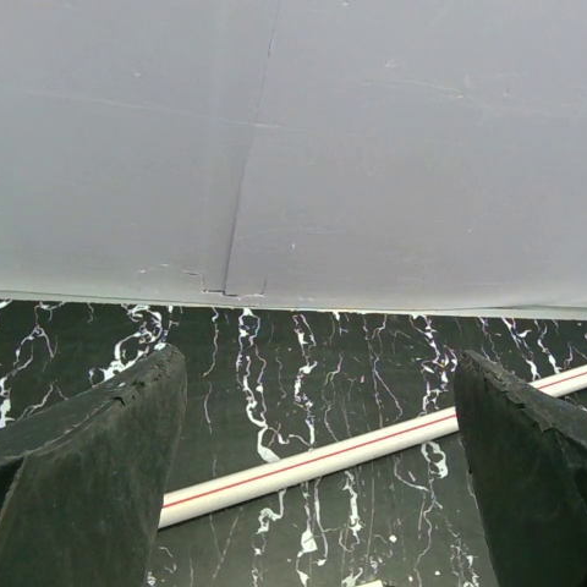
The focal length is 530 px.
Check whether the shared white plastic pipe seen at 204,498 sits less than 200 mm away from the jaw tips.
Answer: No
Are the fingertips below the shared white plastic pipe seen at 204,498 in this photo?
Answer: No
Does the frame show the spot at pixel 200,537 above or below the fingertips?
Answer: Below
